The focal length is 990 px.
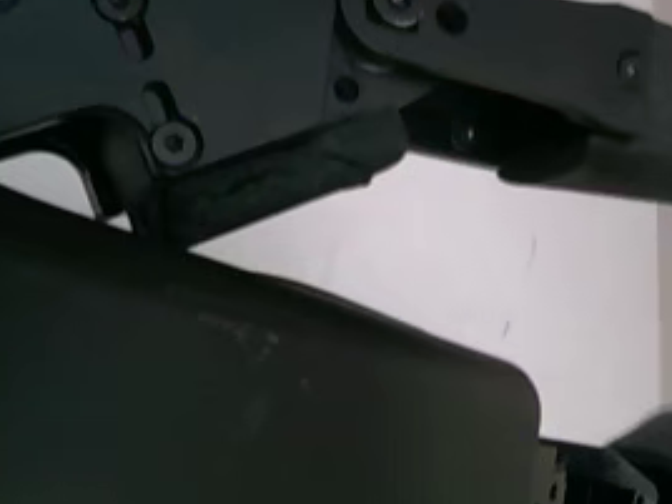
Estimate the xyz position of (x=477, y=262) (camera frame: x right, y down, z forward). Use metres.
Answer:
(0.060, 0.004, 0.413)

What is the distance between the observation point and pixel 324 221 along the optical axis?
33.6 cm

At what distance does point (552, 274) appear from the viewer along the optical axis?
47.2 cm

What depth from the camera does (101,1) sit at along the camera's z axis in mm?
77

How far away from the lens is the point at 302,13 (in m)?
0.09

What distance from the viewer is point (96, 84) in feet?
0.25

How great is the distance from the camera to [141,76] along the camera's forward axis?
79mm

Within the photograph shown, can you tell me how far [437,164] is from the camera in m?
0.39

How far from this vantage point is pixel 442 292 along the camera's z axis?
392mm

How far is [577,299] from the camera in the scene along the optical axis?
492 millimetres
